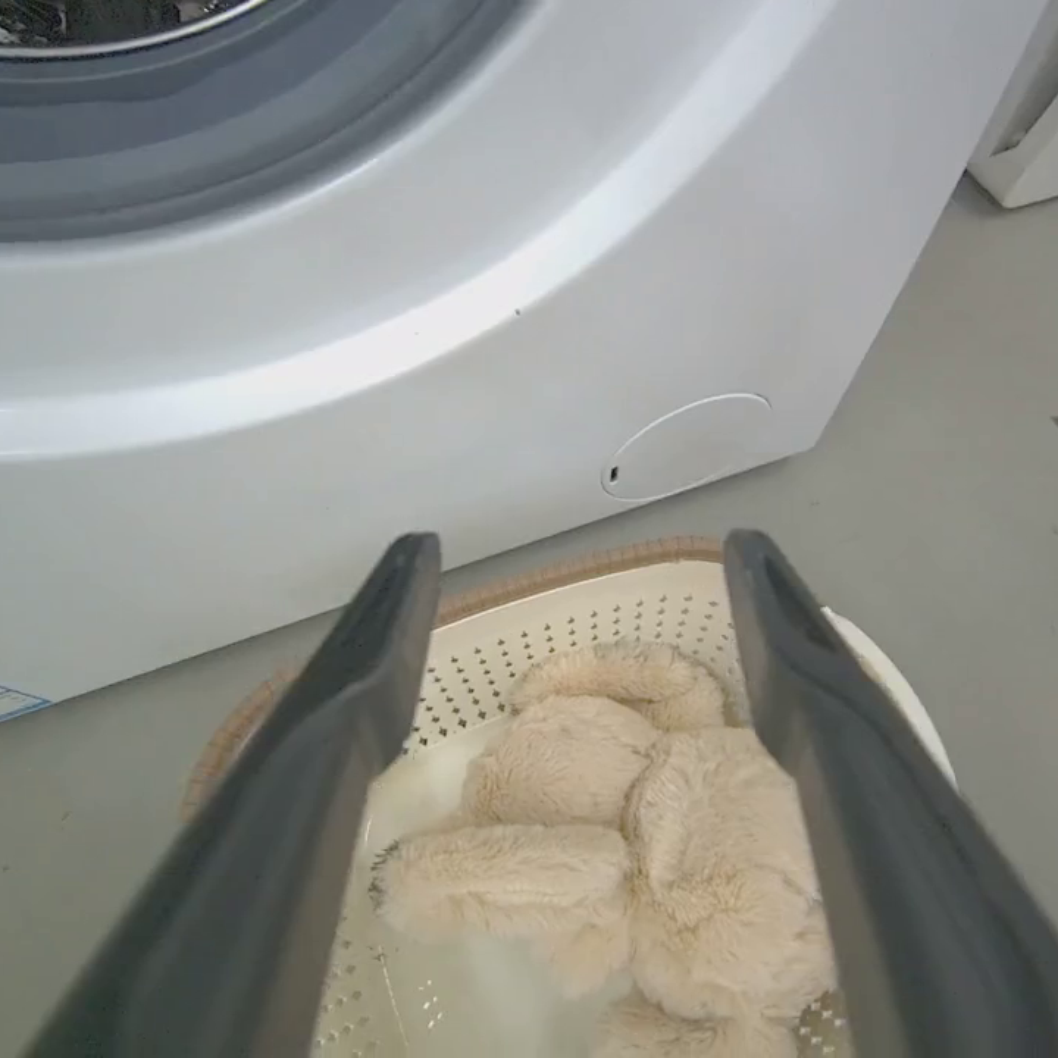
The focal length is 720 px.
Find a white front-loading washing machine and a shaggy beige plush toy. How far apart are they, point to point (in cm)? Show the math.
White front-loading washing machine: at (181, 291), depth ~ 25.0 cm
Shaggy beige plush toy: at (619, 854), depth ~ 30.3 cm
Difference across the image ~ 27.1 cm
Depth difference = 30.3 - 25.0 = 5.3 cm
Total distance = sqrt(difference across the image**2 + depth difference**2) = sqrt(27.1**2 + 5.3**2) = 27.6 cm
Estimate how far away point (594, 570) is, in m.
0.35
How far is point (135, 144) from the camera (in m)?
0.21
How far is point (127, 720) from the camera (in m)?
0.46
